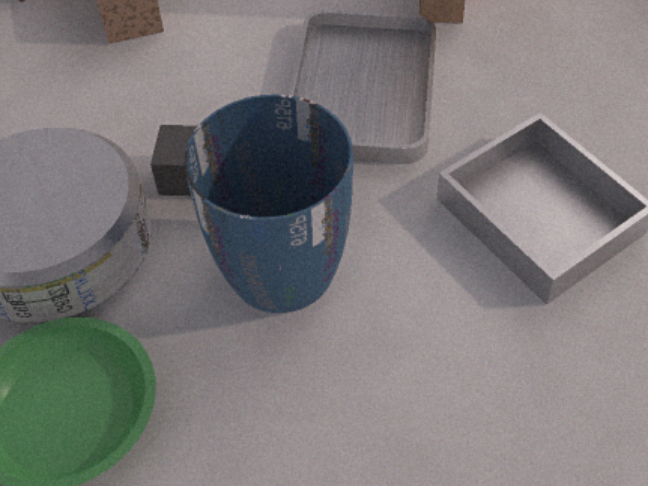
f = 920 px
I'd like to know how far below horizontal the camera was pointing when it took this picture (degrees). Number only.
54
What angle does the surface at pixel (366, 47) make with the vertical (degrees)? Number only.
90
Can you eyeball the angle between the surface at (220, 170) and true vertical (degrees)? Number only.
4
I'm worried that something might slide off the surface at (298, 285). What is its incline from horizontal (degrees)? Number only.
81
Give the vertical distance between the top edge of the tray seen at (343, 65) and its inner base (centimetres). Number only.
0.8
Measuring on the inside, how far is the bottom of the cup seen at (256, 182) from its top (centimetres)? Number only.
6.6
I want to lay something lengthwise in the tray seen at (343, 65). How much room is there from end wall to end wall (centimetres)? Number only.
9.2
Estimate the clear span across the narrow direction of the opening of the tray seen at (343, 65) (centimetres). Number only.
6.5
